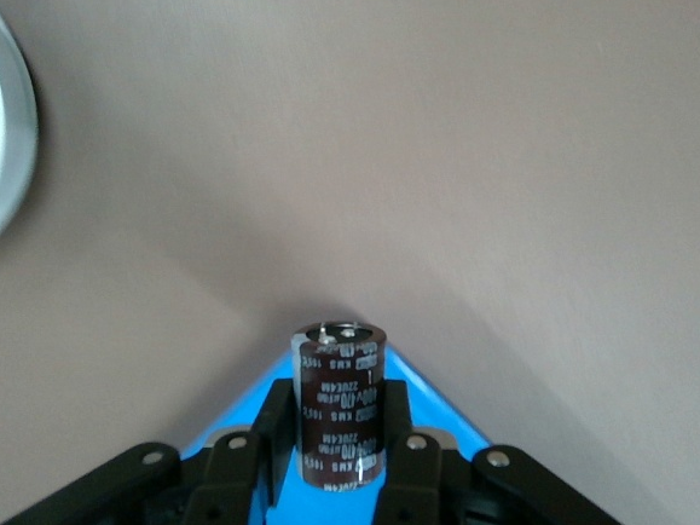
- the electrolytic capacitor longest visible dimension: 5 cm.
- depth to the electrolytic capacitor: 14 cm.
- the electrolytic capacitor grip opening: 3 cm.
